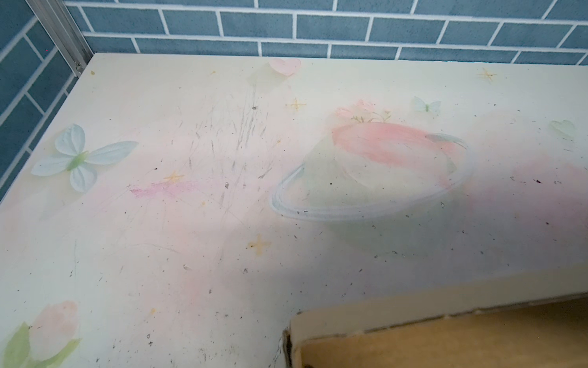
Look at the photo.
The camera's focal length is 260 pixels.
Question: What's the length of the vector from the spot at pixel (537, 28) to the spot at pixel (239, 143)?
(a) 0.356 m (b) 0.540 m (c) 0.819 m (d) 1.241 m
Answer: b

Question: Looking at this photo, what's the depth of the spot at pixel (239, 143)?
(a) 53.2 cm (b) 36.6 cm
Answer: b

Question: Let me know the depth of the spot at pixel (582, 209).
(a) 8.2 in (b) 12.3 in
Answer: b

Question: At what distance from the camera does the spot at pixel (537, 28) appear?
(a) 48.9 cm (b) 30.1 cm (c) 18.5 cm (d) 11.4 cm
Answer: a

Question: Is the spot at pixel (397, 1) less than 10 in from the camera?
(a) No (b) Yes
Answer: a

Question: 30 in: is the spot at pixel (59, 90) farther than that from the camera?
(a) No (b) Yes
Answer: a

